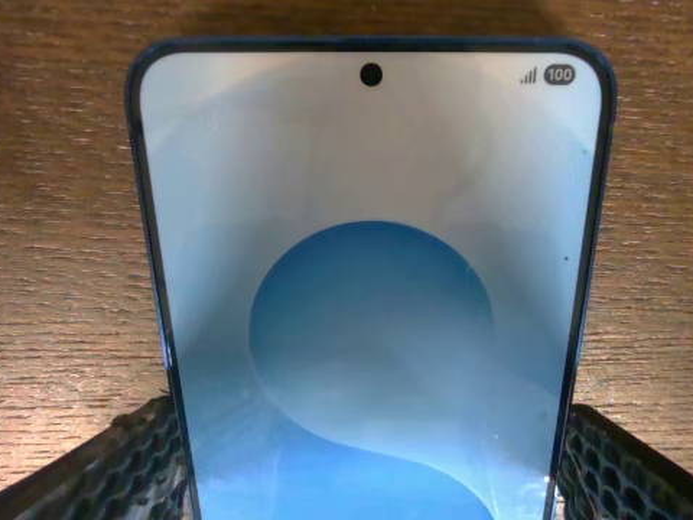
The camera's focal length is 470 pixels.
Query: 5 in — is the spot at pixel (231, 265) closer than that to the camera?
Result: yes
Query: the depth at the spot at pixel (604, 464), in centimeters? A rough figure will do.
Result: 7 cm
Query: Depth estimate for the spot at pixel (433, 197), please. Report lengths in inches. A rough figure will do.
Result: 3 in
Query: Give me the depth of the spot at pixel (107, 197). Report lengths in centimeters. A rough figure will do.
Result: 9 cm
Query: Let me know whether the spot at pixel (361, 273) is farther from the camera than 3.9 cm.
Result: yes
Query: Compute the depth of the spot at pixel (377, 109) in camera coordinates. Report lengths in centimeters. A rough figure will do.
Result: 7 cm
